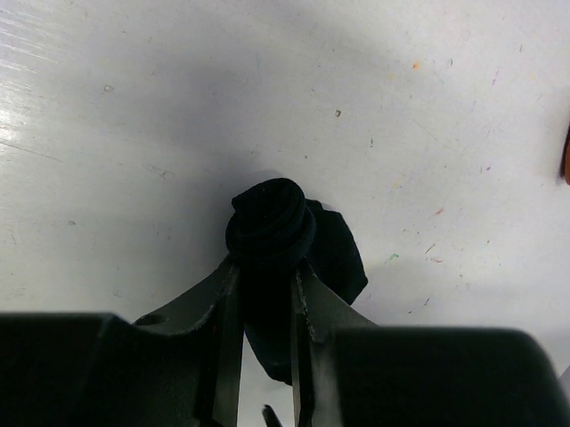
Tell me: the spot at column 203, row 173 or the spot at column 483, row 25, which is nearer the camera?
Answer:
the spot at column 203, row 173
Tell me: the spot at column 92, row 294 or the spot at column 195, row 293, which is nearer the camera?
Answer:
the spot at column 195, row 293
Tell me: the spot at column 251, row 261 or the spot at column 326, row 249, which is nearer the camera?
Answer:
the spot at column 251, row 261
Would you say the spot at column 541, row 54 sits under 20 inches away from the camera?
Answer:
yes
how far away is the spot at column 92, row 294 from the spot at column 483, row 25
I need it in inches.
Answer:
8.2 inches
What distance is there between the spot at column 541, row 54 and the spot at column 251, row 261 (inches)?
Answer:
7.6 inches
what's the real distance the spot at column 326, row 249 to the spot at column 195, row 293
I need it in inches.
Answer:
3.3 inches
